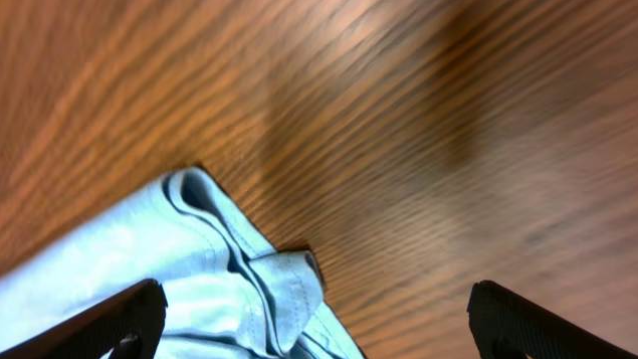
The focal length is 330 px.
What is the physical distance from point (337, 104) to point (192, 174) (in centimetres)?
7.6

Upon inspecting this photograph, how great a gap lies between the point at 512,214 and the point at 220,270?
0.460 feet

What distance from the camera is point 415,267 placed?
147 millimetres

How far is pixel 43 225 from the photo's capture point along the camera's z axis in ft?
0.664

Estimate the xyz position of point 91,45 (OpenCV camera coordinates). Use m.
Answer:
(-0.096, -0.056, 0.135)

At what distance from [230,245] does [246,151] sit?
54mm

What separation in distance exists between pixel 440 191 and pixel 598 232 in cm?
5.8

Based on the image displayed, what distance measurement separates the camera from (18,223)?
0.208 meters

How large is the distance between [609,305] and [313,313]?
0.126 m

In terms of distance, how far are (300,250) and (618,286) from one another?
13.0 centimetres

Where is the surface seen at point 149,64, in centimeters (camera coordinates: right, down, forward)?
(-7.0, -4.7, 13.3)

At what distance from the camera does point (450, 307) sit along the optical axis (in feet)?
0.501

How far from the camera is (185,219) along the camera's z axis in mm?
160

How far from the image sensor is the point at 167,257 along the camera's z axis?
0.593 feet

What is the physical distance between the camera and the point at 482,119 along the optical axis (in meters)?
0.112

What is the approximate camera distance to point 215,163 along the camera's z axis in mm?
147

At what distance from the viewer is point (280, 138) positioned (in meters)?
0.134

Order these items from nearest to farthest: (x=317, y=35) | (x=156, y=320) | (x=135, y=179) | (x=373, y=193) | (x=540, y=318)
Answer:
1. (x=540, y=318)
2. (x=156, y=320)
3. (x=317, y=35)
4. (x=373, y=193)
5. (x=135, y=179)

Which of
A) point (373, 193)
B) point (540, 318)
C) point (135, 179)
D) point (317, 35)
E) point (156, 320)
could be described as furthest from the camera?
point (135, 179)

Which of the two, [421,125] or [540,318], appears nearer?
[540,318]

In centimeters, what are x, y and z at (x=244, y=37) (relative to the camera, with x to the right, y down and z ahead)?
(-2.7, -5.2, 11.8)

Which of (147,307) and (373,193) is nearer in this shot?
(147,307)

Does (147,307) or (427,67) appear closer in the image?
(147,307)
